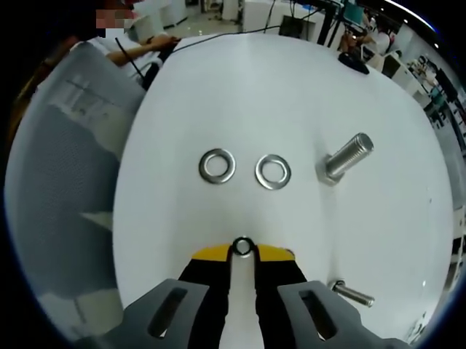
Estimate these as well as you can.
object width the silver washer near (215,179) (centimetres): 4
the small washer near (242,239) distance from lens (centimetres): 13
